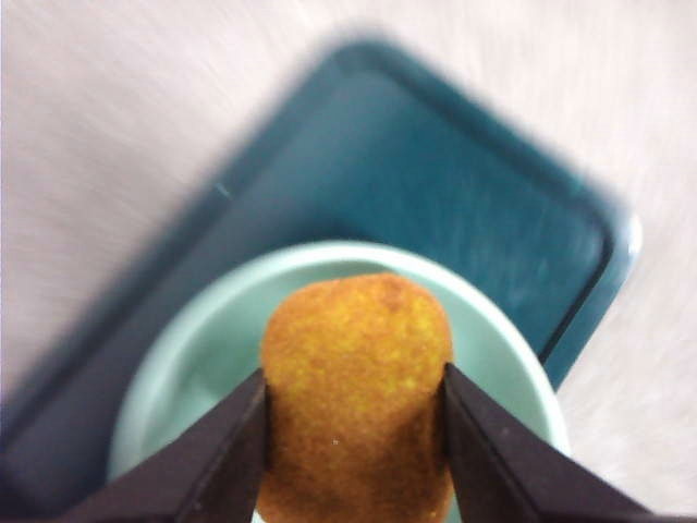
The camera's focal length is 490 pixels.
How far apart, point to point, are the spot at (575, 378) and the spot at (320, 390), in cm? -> Around 15.3cm.
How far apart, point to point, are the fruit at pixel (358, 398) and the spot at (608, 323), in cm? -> Around 16.4cm.
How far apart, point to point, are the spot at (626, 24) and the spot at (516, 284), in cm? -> Around 15.7cm.
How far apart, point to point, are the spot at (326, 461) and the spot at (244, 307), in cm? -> Around 7.2cm.
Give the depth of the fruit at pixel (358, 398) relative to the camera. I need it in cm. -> Around 9.9cm.
